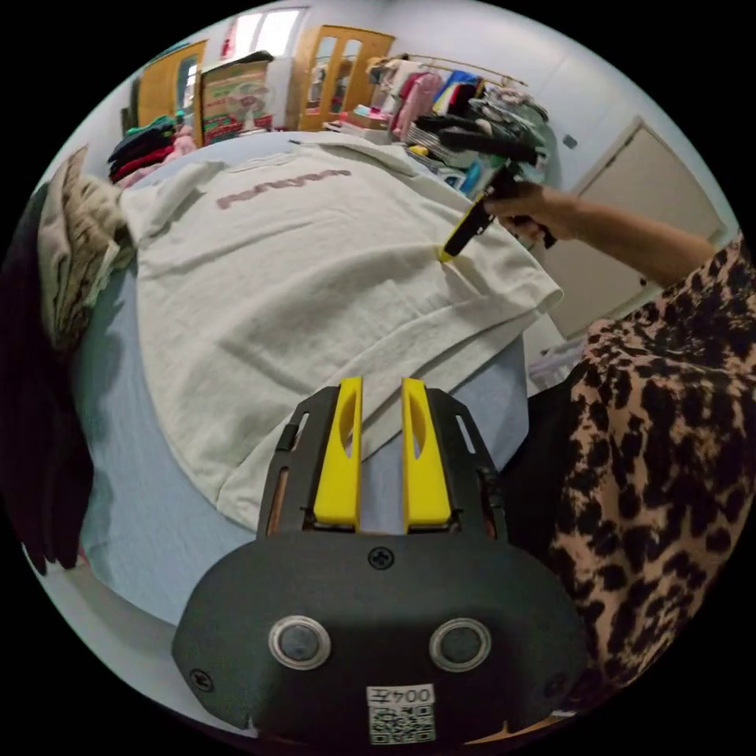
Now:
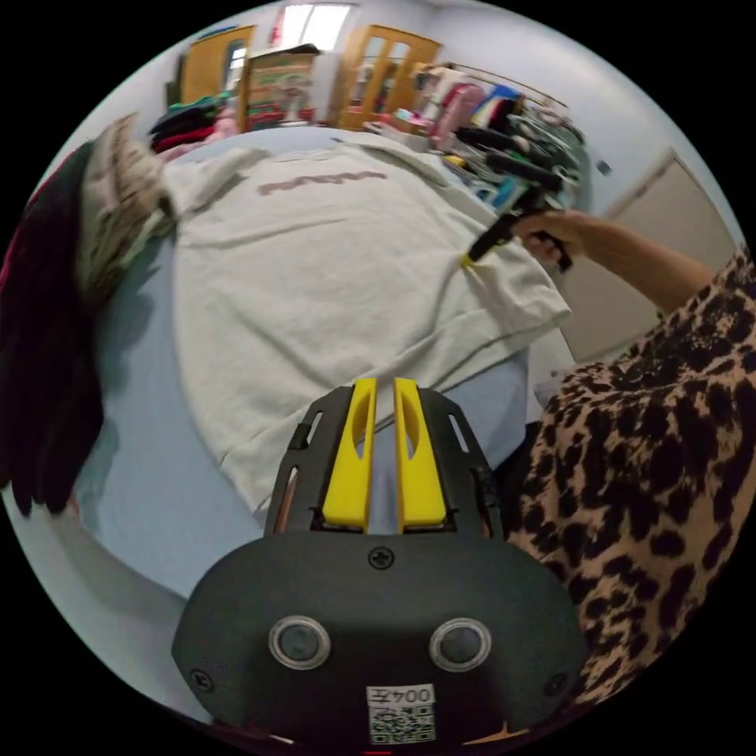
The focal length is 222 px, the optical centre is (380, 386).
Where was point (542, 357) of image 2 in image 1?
[534, 341]
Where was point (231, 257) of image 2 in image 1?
[195, 277]
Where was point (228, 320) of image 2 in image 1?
[196, 345]
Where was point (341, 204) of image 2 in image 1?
[306, 207]
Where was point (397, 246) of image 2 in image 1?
[368, 243]
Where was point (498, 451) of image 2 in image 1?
[505, 450]
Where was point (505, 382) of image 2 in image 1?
[499, 374]
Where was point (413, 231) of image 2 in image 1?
[385, 226]
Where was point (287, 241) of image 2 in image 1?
[251, 252]
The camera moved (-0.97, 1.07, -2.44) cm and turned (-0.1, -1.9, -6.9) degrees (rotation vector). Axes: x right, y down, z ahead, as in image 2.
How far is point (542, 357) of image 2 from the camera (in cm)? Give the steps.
Same point in image 1: (534, 341)
Lens distortion: too large to triangulate
Depth by eye ≈ 162.5 cm
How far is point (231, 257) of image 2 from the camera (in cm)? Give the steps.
Same point in image 1: (195, 277)
Lens distortion: too large to triangulate
Depth by eye ≈ 27.1 cm
